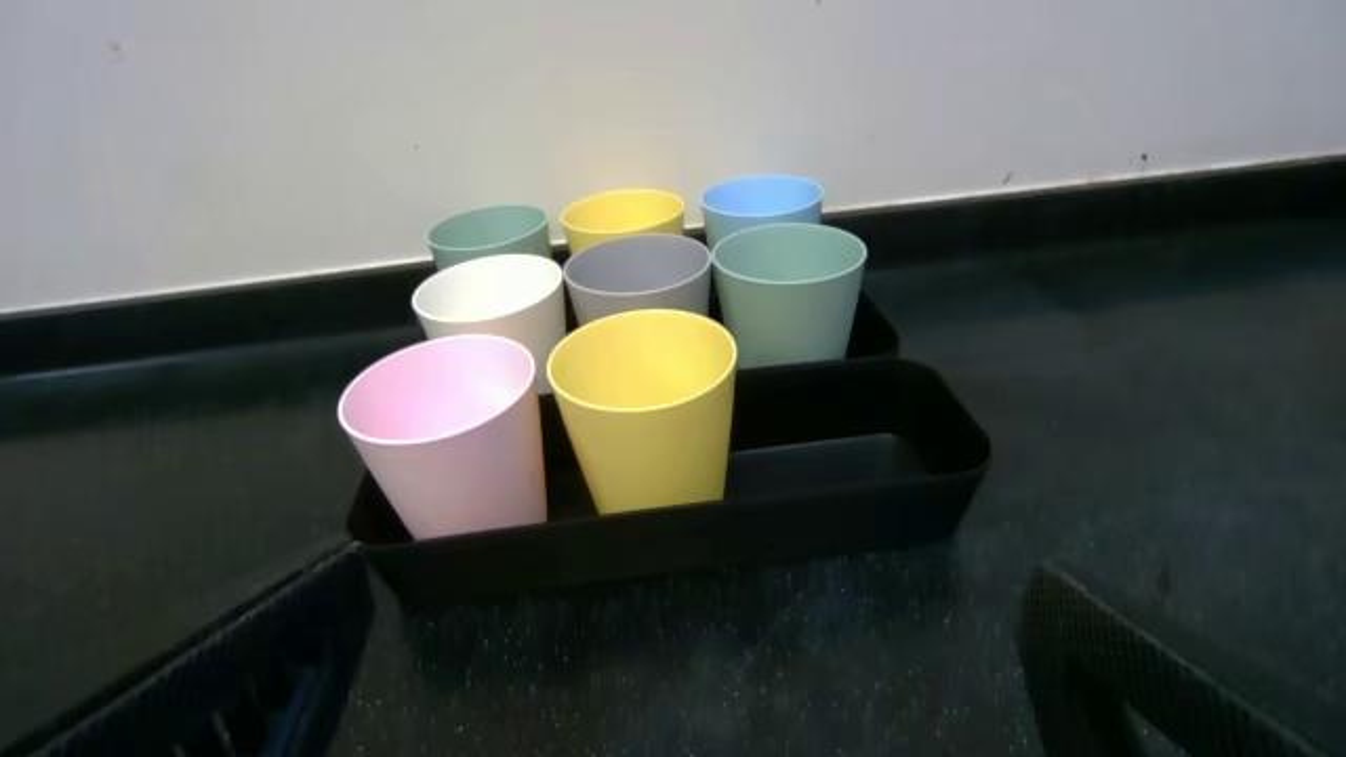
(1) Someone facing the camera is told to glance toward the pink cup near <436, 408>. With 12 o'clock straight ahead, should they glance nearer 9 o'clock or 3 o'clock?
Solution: 3 o'clock
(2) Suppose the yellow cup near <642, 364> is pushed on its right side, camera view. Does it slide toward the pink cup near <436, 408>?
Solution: yes
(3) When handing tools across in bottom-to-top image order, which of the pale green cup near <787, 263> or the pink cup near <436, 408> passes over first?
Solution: the pink cup
